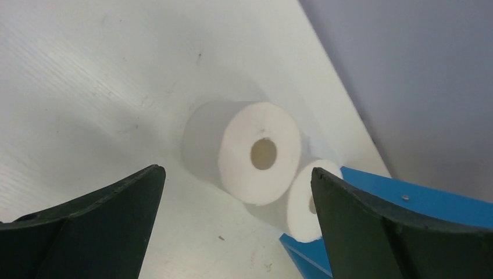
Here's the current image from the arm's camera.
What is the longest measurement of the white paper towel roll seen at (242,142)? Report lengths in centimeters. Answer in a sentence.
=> It comes to about 14.2 cm.
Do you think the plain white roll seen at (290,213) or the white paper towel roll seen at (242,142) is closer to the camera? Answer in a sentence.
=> The white paper towel roll is in front.
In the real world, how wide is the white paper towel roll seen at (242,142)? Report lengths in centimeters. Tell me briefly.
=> 9.6 cm, roughly.
